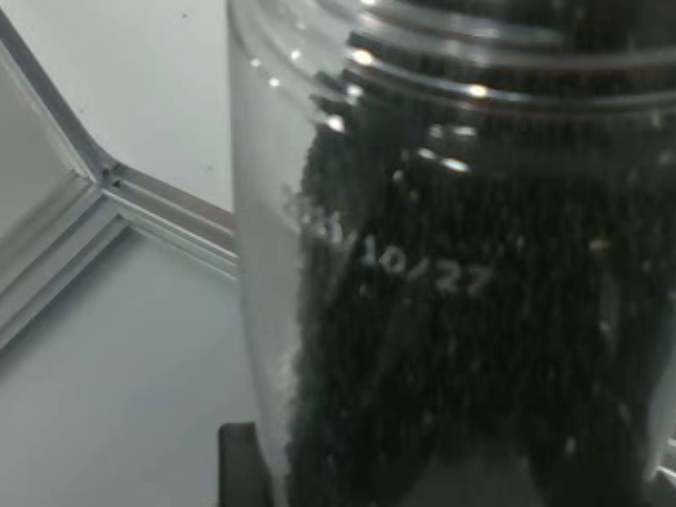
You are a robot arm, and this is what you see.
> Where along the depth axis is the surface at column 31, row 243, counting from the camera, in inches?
44
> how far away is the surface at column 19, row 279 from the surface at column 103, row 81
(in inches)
15
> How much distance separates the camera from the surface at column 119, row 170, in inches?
44
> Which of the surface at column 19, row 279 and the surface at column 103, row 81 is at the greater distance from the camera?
surface at column 19, row 279
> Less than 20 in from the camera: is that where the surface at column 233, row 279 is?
no
